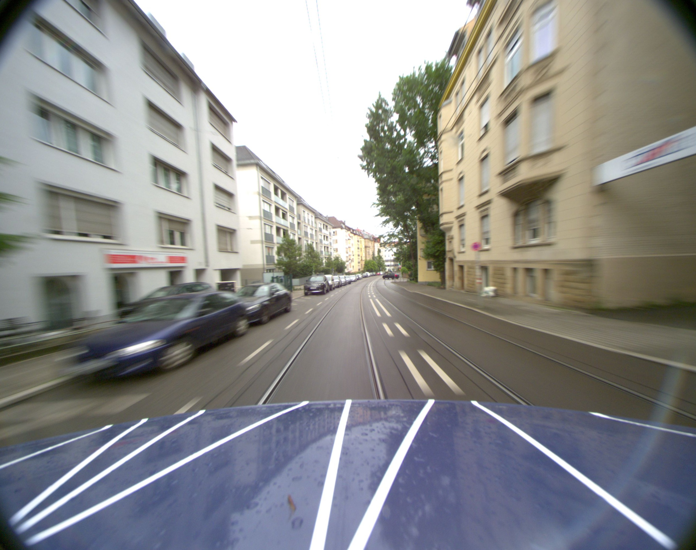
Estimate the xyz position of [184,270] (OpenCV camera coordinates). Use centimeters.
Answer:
(-992, -46, 1473)

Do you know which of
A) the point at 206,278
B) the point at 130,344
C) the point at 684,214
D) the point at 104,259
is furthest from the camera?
the point at 206,278

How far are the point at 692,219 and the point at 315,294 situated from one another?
21.9 meters

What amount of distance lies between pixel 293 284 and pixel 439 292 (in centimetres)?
1441

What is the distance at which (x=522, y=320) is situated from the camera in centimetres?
859

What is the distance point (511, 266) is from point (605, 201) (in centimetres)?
493

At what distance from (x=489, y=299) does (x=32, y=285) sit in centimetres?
1939

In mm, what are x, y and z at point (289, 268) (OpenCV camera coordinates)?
(-6969, -1111, 28209)

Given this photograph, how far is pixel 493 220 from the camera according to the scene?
14.4 metres

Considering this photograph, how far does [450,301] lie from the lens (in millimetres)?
14210

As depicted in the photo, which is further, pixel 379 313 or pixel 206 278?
pixel 206 278

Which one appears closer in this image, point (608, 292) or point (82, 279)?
point (608, 292)

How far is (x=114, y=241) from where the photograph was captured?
35.7 feet

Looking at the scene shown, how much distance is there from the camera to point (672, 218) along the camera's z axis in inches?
323

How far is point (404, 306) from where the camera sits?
12734mm

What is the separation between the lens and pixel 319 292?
21.6 m

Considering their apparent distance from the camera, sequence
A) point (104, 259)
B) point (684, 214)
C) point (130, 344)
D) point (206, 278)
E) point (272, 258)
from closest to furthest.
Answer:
point (130, 344) < point (684, 214) < point (104, 259) < point (206, 278) < point (272, 258)

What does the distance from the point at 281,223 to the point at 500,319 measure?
3154cm

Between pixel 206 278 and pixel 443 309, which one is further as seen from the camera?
pixel 206 278

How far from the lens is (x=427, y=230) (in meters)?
28.2

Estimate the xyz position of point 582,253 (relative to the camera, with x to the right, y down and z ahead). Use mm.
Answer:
(8132, -837, 8517)

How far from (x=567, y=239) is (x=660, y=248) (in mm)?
2547

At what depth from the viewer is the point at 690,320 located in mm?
7141
